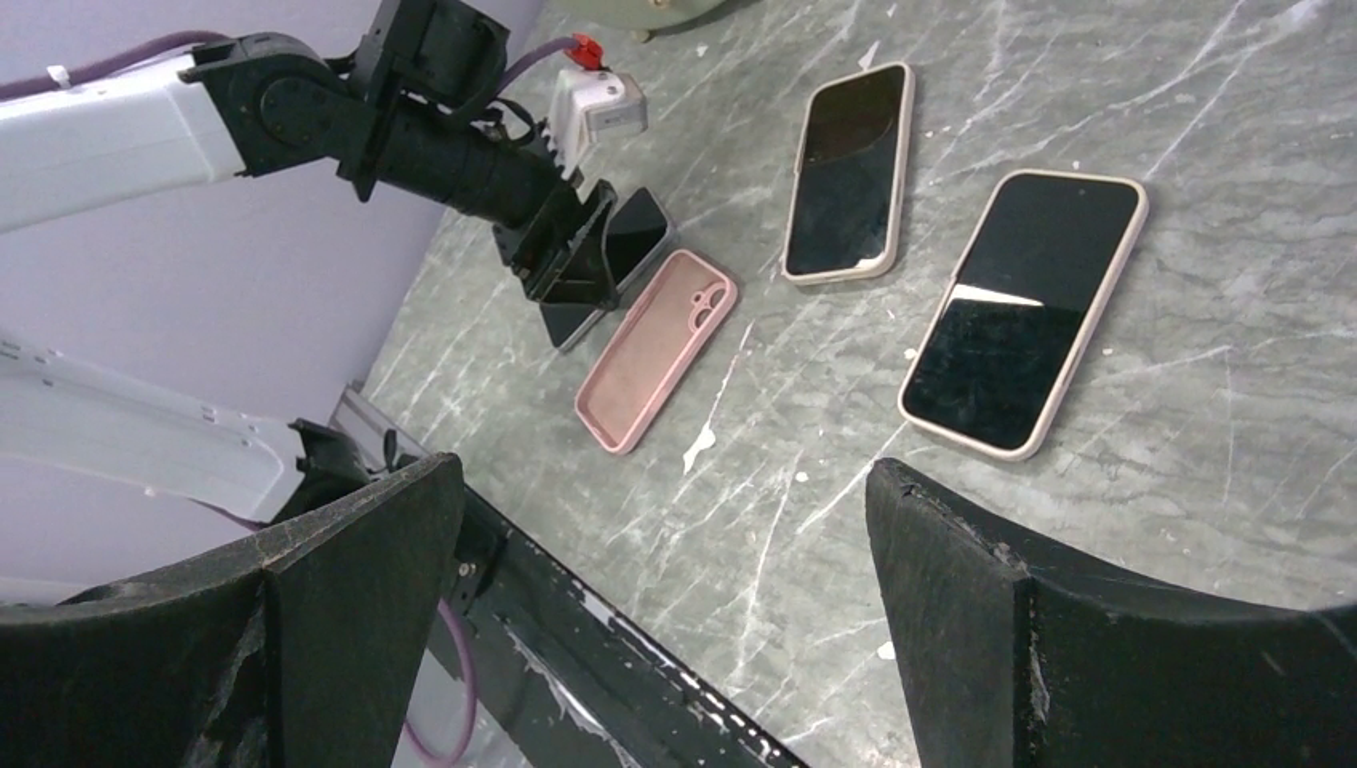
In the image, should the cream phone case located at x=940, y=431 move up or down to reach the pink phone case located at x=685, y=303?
up

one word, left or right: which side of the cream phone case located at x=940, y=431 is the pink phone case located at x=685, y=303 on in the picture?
left

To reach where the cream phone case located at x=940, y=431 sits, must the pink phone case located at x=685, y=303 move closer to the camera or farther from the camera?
closer

